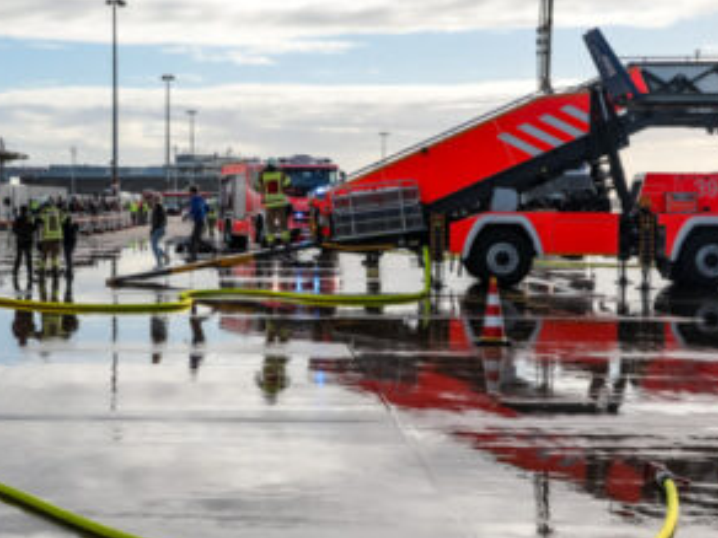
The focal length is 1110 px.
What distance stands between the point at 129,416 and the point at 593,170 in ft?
44.4

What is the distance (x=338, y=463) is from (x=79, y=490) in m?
1.73

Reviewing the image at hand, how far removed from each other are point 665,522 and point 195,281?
632 inches

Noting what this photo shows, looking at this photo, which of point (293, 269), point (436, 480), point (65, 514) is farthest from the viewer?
point (293, 269)

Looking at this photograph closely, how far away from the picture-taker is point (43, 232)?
2189 cm

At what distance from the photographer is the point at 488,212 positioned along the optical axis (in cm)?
2059

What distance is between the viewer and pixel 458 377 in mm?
10799

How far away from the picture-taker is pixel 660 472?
7154mm

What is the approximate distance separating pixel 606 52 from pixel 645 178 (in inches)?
99.5

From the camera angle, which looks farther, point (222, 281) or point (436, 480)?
point (222, 281)

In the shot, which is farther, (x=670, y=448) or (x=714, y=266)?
(x=714, y=266)

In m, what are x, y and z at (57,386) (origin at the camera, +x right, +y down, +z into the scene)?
(-2.68, 1.06, 9.65)

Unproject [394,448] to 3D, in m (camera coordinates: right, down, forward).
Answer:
(0.23, 1.23, 7.72)

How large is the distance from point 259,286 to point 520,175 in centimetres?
516

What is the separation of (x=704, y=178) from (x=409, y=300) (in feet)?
23.7

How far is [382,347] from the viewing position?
12690 mm

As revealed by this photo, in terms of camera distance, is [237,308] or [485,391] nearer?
[485,391]

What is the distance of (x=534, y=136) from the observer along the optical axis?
2032 cm

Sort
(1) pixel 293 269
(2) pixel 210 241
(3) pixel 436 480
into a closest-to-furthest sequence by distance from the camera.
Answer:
1. (3) pixel 436 480
2. (1) pixel 293 269
3. (2) pixel 210 241

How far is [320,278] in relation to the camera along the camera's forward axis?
74.9 ft

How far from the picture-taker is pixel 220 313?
1588 cm

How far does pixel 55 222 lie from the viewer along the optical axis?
21.8 meters

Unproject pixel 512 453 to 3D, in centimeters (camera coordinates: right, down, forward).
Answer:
(102, 124, 773)
